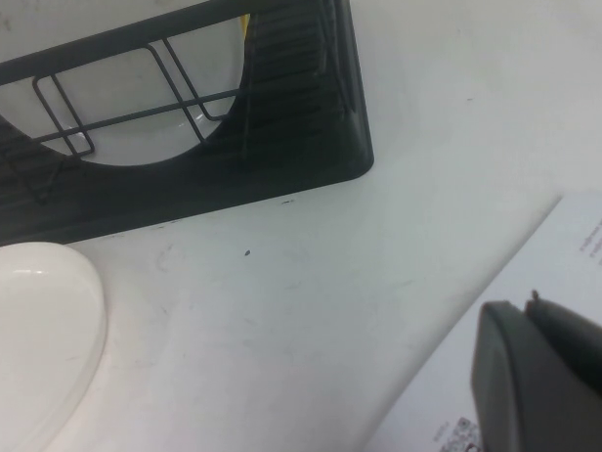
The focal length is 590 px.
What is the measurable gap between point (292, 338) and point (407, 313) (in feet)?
0.194

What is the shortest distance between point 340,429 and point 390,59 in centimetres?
31.0

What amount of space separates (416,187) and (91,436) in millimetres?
227

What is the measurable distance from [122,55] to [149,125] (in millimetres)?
49

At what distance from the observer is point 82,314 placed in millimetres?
354

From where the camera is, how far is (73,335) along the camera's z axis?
344 mm

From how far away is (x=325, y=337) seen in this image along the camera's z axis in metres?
0.296

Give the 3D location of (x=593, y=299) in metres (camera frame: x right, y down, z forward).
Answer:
(0.127, 0.032, 0.260)

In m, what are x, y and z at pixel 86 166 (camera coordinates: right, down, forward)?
(-0.153, -0.042, 0.421)

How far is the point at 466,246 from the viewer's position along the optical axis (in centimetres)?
31.7

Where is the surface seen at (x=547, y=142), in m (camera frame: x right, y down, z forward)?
(0.148, -0.050, 0.360)

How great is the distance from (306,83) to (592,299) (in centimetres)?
26.4

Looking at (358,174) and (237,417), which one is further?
(358,174)

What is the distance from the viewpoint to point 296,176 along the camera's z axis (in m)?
0.385

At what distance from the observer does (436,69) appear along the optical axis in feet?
1.461

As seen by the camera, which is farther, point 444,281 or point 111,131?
point 111,131

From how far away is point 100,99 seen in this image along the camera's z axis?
0.410m

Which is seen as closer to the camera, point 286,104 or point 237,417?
point 237,417

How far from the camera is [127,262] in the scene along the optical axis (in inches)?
15.12

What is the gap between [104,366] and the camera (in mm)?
323

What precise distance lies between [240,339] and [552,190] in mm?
189
